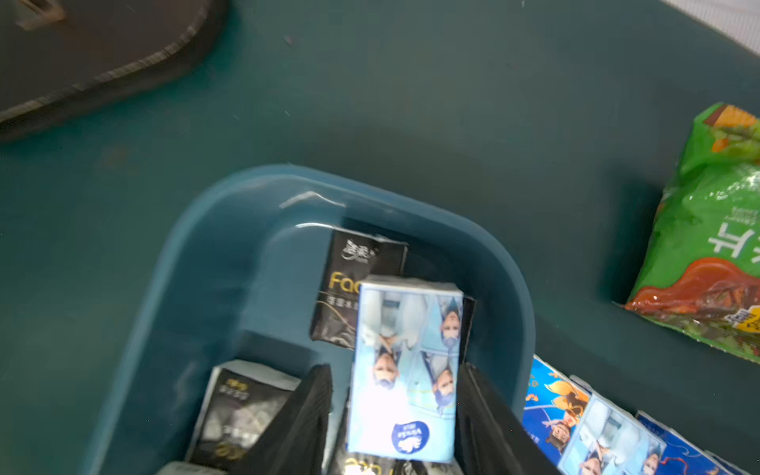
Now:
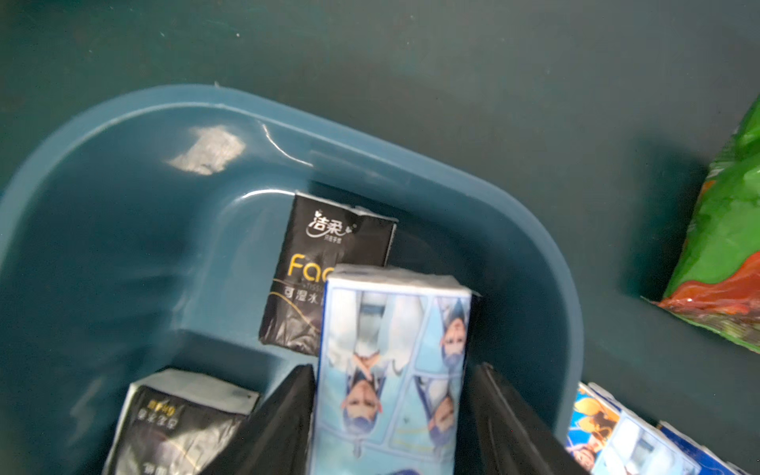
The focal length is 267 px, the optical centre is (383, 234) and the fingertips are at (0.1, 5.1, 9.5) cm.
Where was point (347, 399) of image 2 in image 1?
[375, 366]
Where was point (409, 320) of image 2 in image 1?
[417, 312]
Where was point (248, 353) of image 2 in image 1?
[295, 348]
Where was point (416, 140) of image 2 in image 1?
[422, 184]
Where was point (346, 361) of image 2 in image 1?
[374, 340]
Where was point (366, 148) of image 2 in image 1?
[382, 200]
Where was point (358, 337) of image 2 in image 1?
[382, 322]
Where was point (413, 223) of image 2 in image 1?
[419, 245]
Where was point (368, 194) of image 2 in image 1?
[385, 226]
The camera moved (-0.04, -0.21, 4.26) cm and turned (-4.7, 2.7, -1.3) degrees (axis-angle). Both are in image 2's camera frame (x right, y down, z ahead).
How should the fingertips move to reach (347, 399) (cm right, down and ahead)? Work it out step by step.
Match in image 1: (375, 366)
Lens distortion: small
With the camera's turn undone = (375, 366) rotated by (4.7, -2.7, 1.3) degrees = (360, 340)
Parallax in y = 340 - 399 = -59 px
Pixels from centre = 340 - 234 = 106 px
Depth = (focal length * move down - pixels from centre * move ahead) / parallax = (267 * (-0.21) - 106 * 4.26) / (-59) = (-56.07 - 451.56) / (-59) = -507.63 / (-59) = 8.6 cm
Right of the camera ≈ -1.2 cm
Down from the camera ≈ 5.0 cm
Offset = (right, down, depth) - fingertips = (-1.2, 5.0, 8.6) - (0.1, 5.1, 9.5) = (-1.3, -0.1, -0.9) cm
Would closing now pinch that exact spot? yes
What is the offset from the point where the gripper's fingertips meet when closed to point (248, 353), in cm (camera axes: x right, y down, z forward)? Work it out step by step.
Match in image 1: (295, 348)
Lens distortion: small
With the camera's turn undone = (295, 348) rotated by (4.7, -2.7, 1.3) degrees = (281, 322)
Parallax in x = 281 - 248 = 33 px
Pixels from centre = 281 - 383 = -102 px
Depth = (focal length * move right - pixels from centre * move ahead) / parallax = (267 * (-0.04) - (-102) * 4.26) / 33 = (-10.68 - (-434.52)) / 33 = 423.84 / 33 = 12.8 cm
Right of the camera ≈ -6.5 cm
Down from the camera ≈ 5.4 cm
Offset = (right, down, depth) - fingertips = (-6.5, 5.4, 12.8) - (0.1, 5.1, 9.5) = (-6.6, 0.3, 3.3) cm
Would closing now pinch that exact spot? no
